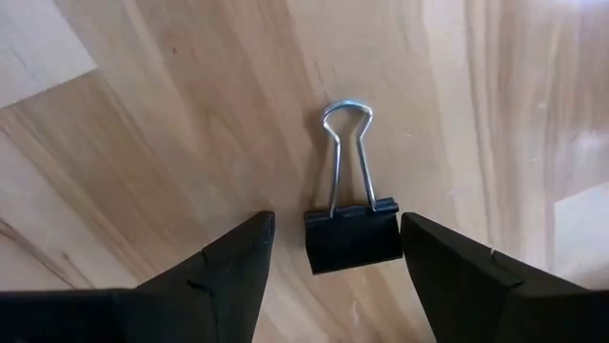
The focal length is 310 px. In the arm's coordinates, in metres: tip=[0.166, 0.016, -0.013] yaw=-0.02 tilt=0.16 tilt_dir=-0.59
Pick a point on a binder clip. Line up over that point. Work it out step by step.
Binder clip: at (352, 233)
Spot straight below the gripper: (340, 223)
Gap right in the picture ≈ 0.004 m
Gap up in the picture ≈ -0.003 m
Picture right, in the arm's axes = (cos(yaw), sin(yaw)) = (cos(-0.02), sin(-0.02)) = (1.000, -0.020)
Picture up, in the arm's axes = (-sin(yaw), cos(yaw)) = (0.020, 1.000)
Move = gap right × picture right + gap up × picture up = 0.004 × (1.000, -0.020) + (-0.003) × (0.020, 1.000) = (0.004, -0.003) m
Goal = tip + move = (0.166, 0.016) + (0.004, -0.003) = (0.170, 0.013) m
Length of the move = √(0.004² + (-0.003)²) = 0.005 m
Lined up before the move (within 0.02 m)? 0.005 < 0.02, so yes
